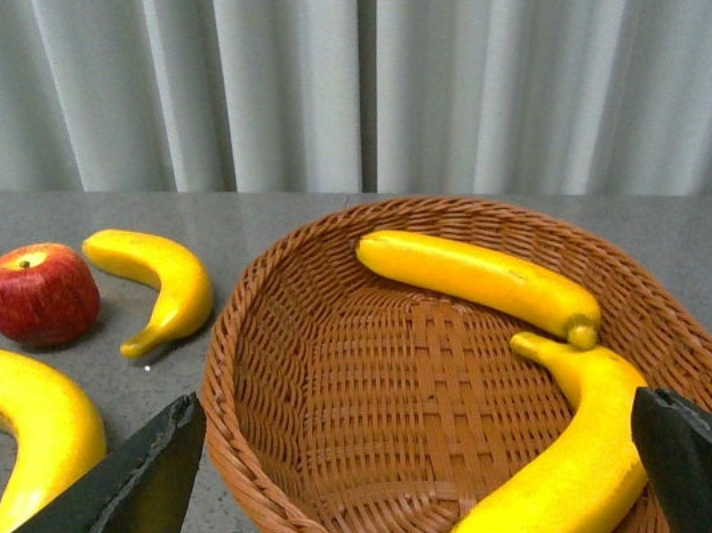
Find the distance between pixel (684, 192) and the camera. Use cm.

It's about 63.7 centimetres away.

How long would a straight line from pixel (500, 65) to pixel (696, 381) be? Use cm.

My estimate is 42.5 centimetres.

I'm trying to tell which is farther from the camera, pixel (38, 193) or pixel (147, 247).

That's pixel (38, 193).

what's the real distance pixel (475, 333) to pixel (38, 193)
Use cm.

57.5 centimetres

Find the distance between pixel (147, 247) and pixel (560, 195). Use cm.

Estimated: 46.7 centimetres.

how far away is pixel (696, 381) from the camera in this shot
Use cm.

25.3 centimetres.

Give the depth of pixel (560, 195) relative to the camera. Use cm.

About 63.6 centimetres.

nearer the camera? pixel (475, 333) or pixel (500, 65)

Pixel (475, 333) is closest.

